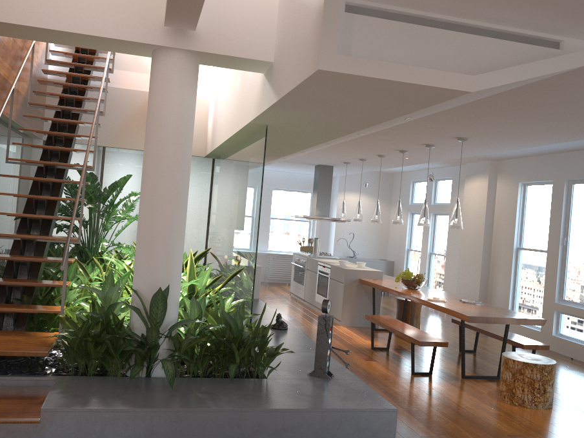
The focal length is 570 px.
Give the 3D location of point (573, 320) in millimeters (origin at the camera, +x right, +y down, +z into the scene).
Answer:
(3708, 1332, 7619)

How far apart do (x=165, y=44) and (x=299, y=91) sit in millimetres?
1027

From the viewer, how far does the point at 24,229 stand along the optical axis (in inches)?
191

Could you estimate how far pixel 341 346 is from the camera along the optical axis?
6.95 metres

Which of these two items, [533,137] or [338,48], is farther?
[533,137]

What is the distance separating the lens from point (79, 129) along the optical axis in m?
7.69

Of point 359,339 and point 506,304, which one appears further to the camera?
point 506,304

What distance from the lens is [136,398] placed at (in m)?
3.36

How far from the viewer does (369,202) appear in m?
13.0

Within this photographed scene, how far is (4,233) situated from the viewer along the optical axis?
4588 mm

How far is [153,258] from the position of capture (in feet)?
12.5

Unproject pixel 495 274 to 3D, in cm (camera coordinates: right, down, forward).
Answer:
(324, 89, 921)

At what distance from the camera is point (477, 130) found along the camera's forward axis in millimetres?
5729

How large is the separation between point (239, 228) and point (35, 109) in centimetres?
324

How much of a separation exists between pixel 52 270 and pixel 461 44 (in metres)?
3.87

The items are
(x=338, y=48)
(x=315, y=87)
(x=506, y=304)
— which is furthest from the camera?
(x=506, y=304)

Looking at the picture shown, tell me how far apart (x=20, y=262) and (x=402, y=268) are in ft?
30.0

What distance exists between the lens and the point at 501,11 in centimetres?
310

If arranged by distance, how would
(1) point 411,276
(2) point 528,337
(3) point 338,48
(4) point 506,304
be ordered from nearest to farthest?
(3) point 338,48 < (1) point 411,276 < (2) point 528,337 < (4) point 506,304

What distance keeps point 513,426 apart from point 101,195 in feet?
16.5

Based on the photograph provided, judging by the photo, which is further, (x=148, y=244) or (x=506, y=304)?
(x=506, y=304)

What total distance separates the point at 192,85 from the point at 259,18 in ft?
2.15

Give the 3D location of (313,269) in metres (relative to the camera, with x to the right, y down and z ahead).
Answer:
(0.37, 0.86, 9.79)
